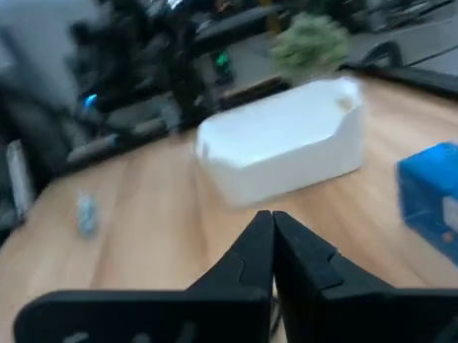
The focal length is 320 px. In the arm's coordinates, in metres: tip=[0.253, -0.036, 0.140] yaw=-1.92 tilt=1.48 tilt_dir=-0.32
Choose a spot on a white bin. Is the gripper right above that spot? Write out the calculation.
White bin: at (250, 136)
Where the gripper would land: below the picture
Error right in the picture ≈ -0.034 m
Error up in the picture ≈ 0.348 m
Picture right, in the arm's axes = (cos(yaw), sin(yaw)) = (cos(-1.92), sin(-1.92)) = (-0.342, -0.940)
Picture up, in the arm's axes = (-sin(yaw), cos(yaw)) = (0.940, -0.342)
Move = error right * picture right + error up * picture up = -0.034 * (-0.342, -0.940) + 0.348 * (0.940, -0.342) = (0.339, -0.087) m
New position = tip + move = (0.253, -0.036) + (0.339, -0.087) = (0.592, -0.123) m
Length of the move = sqrt(0.339^2 + (-0.087)^2) = 0.350 m
Lined up (within 0.02 m)? 0.350 >= 0.02, so no
